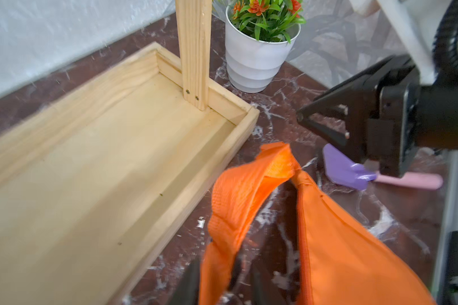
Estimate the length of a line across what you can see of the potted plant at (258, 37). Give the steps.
Physical span ≈ 12.5 cm
Edges: (225, 43), (300, 30)
Apparent span = √((300 - 225)² + (43 - 30)²) = 76 px
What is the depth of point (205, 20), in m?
0.233
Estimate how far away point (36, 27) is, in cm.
34.4
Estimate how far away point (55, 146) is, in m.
0.290
